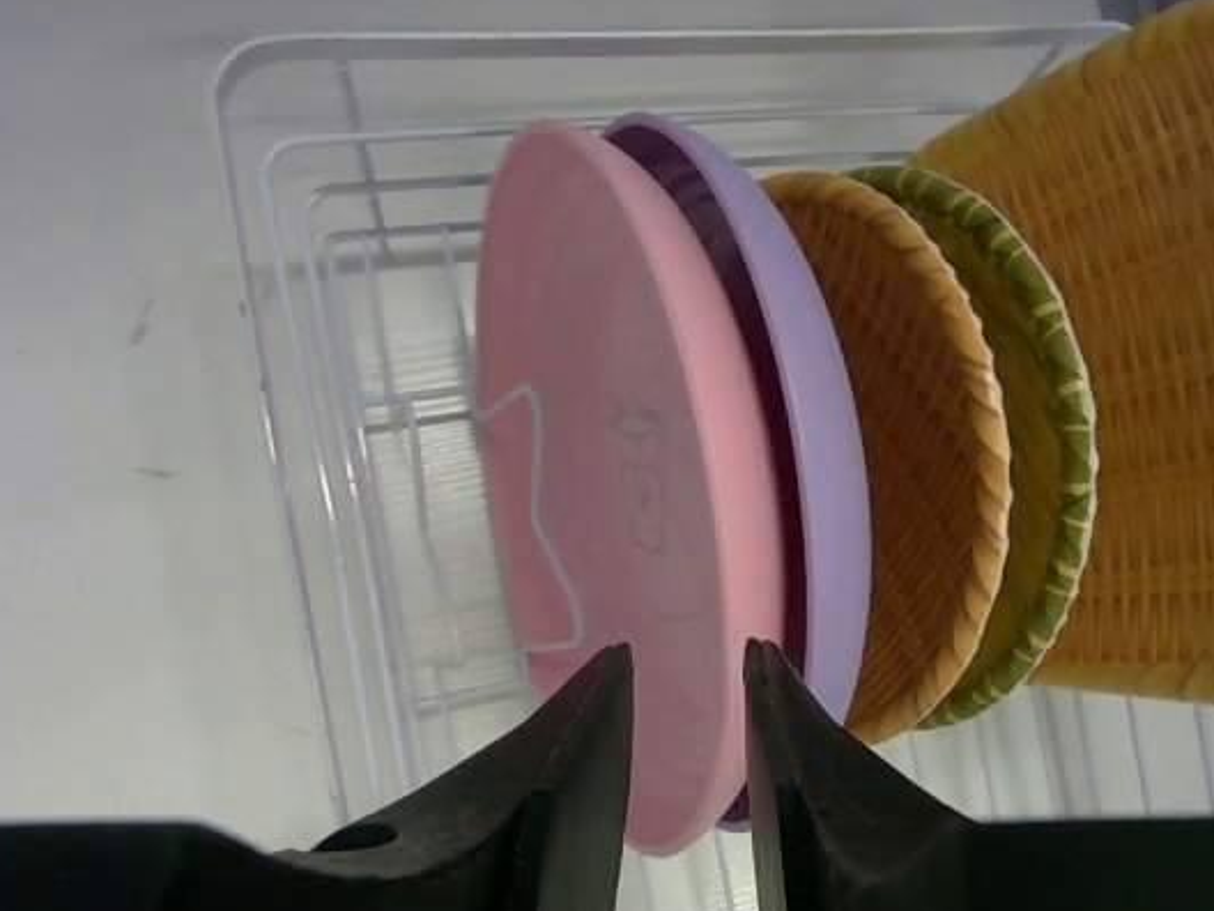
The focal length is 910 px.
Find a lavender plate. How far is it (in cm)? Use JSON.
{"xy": [764, 272], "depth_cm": 18.3}
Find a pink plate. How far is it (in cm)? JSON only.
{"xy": [594, 249], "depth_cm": 21.5}
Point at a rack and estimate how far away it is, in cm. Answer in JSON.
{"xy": [359, 141], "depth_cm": 35.5}
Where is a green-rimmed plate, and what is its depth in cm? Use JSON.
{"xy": [1019, 307], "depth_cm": 23.1}
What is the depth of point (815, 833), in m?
0.074
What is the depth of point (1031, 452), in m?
0.238
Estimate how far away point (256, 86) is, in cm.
34.6
